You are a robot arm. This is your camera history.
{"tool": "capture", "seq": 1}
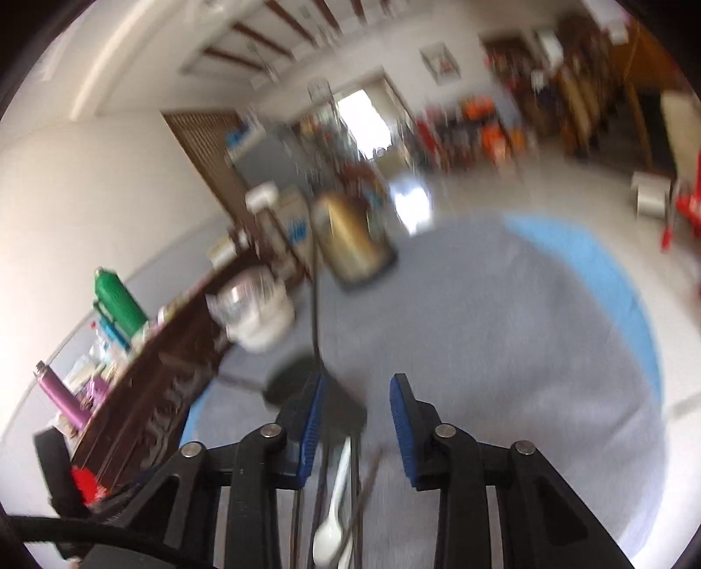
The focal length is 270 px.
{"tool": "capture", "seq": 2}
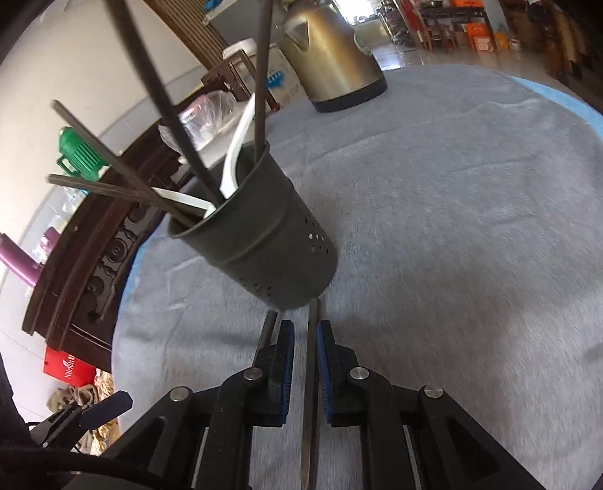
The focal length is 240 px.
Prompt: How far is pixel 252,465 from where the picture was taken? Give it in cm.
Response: 11.1 cm

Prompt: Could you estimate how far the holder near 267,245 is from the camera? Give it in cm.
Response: 13.4 cm

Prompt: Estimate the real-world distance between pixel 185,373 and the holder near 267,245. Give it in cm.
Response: 16.5 cm

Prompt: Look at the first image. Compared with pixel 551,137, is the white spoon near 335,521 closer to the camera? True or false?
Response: true

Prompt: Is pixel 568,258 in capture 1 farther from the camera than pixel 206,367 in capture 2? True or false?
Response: true

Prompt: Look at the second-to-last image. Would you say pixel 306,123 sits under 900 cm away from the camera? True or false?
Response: true

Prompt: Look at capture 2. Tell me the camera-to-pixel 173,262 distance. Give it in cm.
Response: 34.3 cm

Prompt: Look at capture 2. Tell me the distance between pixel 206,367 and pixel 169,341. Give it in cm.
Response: 8.2 cm

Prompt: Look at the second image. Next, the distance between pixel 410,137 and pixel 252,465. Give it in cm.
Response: 34.1 cm

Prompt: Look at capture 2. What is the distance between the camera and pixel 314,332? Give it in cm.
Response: 15.3 cm

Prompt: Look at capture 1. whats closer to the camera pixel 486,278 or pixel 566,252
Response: pixel 566,252

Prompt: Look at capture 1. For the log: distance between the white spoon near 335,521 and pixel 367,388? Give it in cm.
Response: 18.0 cm

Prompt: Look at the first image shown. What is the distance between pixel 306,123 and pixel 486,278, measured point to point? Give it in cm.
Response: 469.5 cm

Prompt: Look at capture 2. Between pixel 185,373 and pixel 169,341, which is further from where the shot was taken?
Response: pixel 169,341

